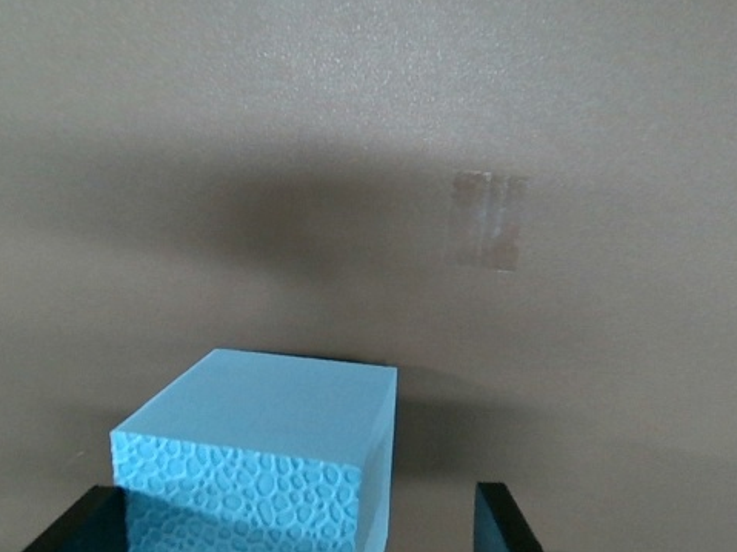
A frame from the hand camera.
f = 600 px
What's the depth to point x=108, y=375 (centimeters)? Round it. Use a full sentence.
Along the camera's viewing axis, point x=108, y=375 is 19 cm out.
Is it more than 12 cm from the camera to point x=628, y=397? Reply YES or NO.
YES
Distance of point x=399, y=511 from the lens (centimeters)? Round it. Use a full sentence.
In camera coordinates, point x=399, y=511 has a depth of 21 cm.
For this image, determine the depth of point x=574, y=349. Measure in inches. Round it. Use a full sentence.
In camera coordinates, point x=574, y=349 has a depth of 8 in.
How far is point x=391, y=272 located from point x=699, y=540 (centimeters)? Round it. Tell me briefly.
Straight-line distance, point x=391, y=272 to point x=699, y=540: 14 cm.
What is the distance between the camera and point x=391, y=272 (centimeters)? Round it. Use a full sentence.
Seen from the camera, point x=391, y=272 lies at a depth of 19 cm.
